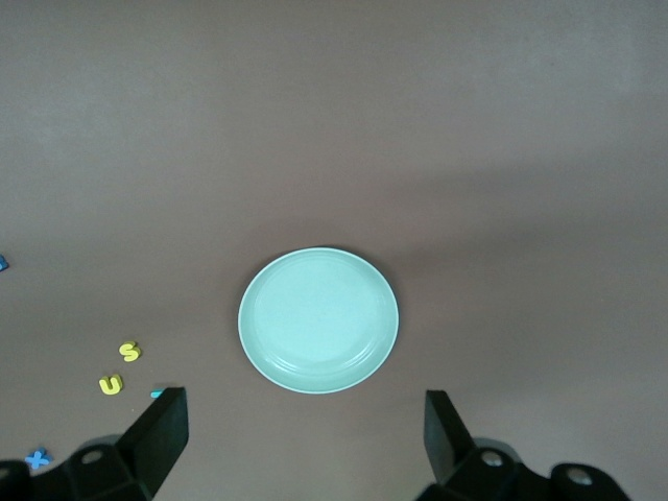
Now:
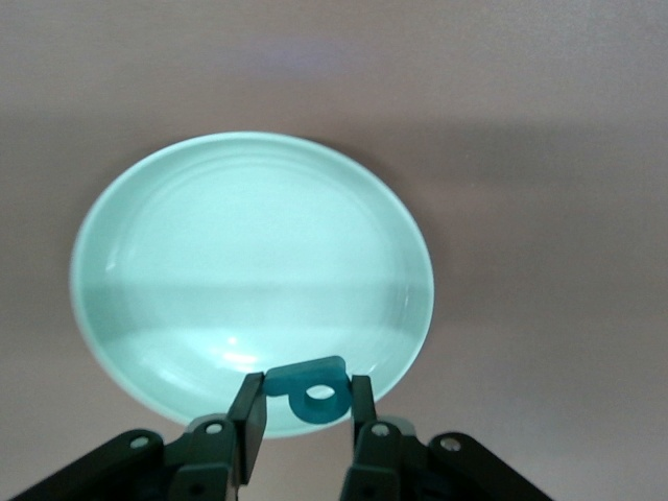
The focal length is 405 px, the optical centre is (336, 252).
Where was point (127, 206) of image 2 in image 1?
[257, 286]
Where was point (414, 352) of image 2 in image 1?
[395, 333]
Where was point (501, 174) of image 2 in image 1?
[417, 244]
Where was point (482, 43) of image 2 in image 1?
[393, 195]
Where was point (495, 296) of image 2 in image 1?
[432, 301]
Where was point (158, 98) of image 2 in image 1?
[265, 240]
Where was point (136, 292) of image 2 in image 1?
[261, 326]
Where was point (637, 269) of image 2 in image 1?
[499, 275]
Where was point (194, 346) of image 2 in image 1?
[289, 350]
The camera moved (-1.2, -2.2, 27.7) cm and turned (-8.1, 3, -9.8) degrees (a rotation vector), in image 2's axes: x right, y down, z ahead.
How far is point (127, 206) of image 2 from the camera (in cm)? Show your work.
Match in image 1: (257, 286)
Lens distortion: small
Corrected for the turn = (257, 286) rotated by (8.1, -3, 9.8) degrees = (235, 213)
Disparity in x = 235 - 127 = 108 px
Pixels from centre = 235 - 336 = -101 px
Depth = (focal length · move right - pixels from centre · move ahead) / disparity = (405 · (-1.2) - (-101) · 27.7) / 108 = (-486 - (-2797.7)) / 108 = 2311.7 / 108 = 21.4 cm
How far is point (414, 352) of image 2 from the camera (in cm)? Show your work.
Match in image 1: (395, 333)
Lens distortion: small
Corrected for the turn = (395, 333) rotated by (8.1, -3, 9.8) degrees = (363, 281)
Disparity in y = 281 - 352 = -71 px
Pixels from centre = 281 - 252 = 29 px
Depth = (focal length · move down - pixels from centre · move ahead) / disparity = (405 · (-2.2) - 29 · 27.7) / (-71) = (-891 - 803.3) / (-71) = -1694.3 / (-71) = 23.9 cm
